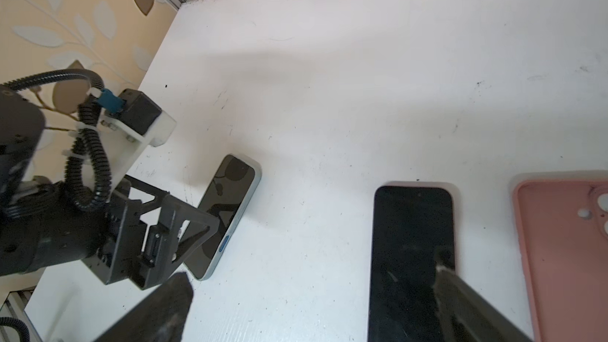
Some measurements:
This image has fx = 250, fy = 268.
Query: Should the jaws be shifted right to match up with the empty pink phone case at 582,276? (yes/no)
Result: yes
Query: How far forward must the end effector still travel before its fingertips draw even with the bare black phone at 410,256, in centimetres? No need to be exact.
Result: about 10 centimetres
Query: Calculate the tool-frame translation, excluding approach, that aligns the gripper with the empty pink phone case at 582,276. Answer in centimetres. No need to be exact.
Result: right: 19 centimetres and down: 7 centimetres
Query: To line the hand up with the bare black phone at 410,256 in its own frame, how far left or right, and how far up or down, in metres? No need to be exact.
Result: right: 0.09 metres and down: 0.09 metres
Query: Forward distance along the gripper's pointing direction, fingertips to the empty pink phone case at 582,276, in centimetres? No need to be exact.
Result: about 6 centimetres
